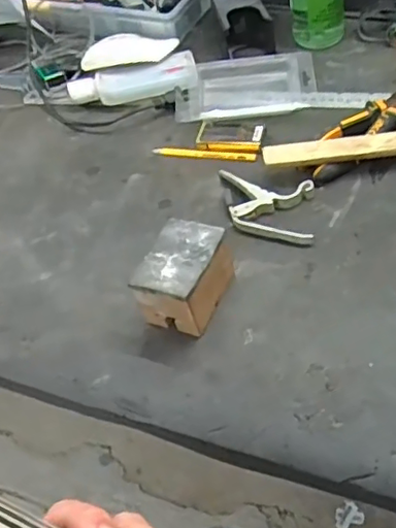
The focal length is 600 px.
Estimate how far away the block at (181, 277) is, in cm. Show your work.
Edge pixels: (208, 224), (155, 325)
Actual size ≈ 9.2 cm
Size in the image = √((208 − 155)² + (325 − 224)²) = 114 px
Depth = focal length × actual size ÷ size in the image = 600 × 9.2 ÷ 114 = 48.4 cm
